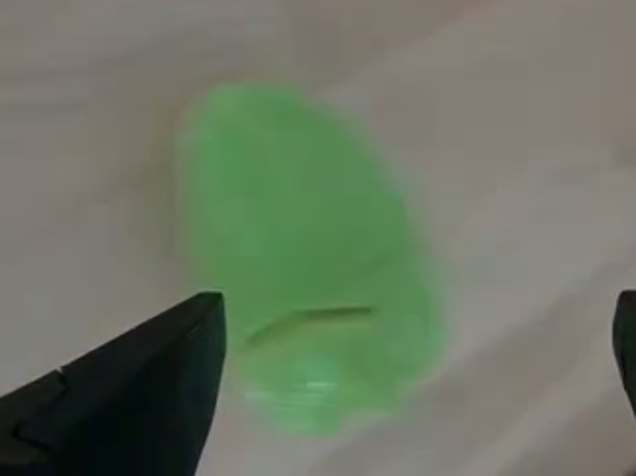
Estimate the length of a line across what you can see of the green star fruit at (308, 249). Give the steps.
Actual size ≈ 5.7 cm
Opposite edges: (208, 285), (410, 213)
Size in pixels = √((410 - 208)² + (285 - 213)²) = 214 px
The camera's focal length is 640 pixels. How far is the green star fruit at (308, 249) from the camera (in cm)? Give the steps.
Distance from the camera = focal length × actual size / size in pixels = 640 × 5.7 / 214 = 17.0 cm
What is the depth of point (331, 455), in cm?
18.2
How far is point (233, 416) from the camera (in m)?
0.167
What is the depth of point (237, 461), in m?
0.171
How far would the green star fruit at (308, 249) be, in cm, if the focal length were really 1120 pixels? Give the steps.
Distance from the camera = focal length × actual size / size in pixels = 1120 × 5.7 / 214 = 29.8 cm
